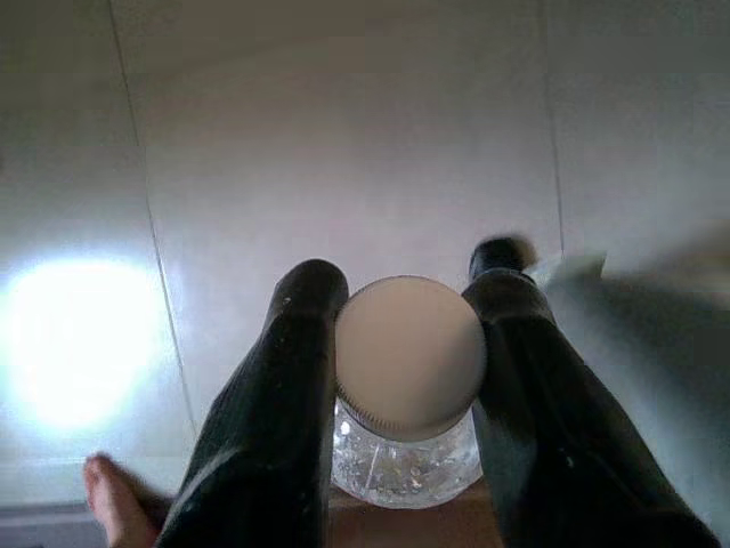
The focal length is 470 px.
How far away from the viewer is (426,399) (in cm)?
7.7

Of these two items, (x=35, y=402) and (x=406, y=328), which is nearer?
(x=406, y=328)

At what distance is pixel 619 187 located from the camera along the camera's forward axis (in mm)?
588

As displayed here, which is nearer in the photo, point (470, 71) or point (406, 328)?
point (406, 328)

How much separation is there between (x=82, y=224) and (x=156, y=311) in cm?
17.7

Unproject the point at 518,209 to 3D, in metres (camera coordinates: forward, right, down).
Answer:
(0.608, 0.195, -0.085)

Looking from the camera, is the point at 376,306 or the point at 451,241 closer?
the point at 376,306

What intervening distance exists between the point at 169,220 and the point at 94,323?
217mm

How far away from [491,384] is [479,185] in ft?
1.85

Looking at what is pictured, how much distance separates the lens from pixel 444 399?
7.7 cm

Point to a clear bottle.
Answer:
(408, 356)

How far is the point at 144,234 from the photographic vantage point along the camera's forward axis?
702 mm

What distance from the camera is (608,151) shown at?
0.58 meters

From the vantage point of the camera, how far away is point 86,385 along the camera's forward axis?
762 mm

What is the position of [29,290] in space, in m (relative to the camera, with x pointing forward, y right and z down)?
(0.754, -0.549, 0.025)

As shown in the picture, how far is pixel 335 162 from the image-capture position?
633mm

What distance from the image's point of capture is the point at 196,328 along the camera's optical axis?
71.1 centimetres

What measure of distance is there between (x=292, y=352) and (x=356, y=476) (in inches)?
2.16
